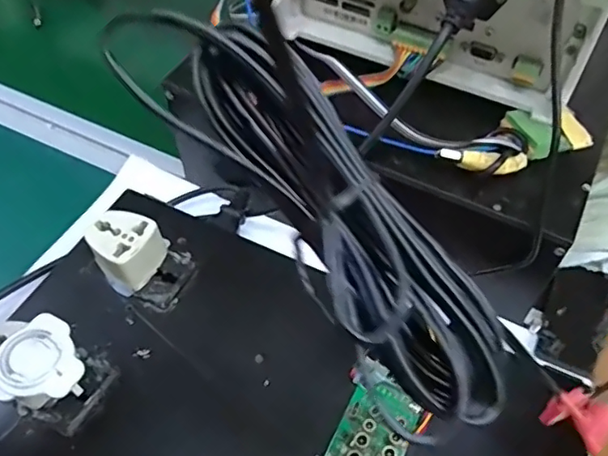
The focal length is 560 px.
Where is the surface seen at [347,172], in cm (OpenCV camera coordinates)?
(0.8, -1.0, 10.5)

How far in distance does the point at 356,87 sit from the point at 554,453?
0.262 metres

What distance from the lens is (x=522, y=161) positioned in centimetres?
34.8

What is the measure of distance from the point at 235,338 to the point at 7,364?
12.0 centimetres

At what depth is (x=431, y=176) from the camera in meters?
0.360

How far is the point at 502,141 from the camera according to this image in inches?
14.06

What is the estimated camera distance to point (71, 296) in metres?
0.370

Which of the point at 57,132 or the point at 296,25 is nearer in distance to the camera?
the point at 296,25

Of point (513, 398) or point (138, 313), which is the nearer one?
point (513, 398)

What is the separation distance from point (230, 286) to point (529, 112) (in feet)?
0.755

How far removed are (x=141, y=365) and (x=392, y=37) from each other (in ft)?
0.881

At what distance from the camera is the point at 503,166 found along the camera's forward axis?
34.3cm

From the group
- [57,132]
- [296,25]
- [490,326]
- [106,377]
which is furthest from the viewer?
[57,132]

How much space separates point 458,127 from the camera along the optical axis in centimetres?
39.3

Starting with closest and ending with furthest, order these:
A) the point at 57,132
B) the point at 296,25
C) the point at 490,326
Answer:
1. the point at 490,326
2. the point at 296,25
3. the point at 57,132

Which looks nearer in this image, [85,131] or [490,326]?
[490,326]

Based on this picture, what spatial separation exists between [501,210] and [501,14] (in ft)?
0.400

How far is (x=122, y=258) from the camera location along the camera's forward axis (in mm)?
347

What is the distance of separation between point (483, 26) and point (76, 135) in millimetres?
388

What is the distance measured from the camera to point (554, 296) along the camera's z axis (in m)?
0.418

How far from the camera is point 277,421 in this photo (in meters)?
0.316

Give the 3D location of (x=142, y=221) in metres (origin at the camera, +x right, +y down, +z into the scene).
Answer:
(-0.100, -0.003, 0.360)

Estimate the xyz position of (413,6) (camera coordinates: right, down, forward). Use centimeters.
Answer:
(7.1, -14.3, 36.7)
